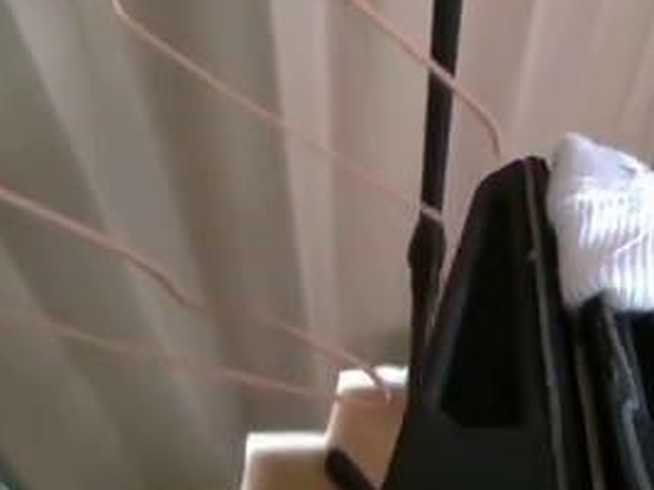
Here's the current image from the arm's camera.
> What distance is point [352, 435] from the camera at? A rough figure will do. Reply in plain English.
Point [352, 435] sits about 5 ft away.
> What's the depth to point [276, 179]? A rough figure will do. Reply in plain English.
Roughly 3 ft from the viewpoint.
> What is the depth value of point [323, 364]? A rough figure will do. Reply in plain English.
Maybe 4 ft.
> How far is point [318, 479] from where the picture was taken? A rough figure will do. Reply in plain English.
About 5 ft from the camera.
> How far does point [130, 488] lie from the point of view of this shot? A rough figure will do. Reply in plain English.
Close to 4 ft.
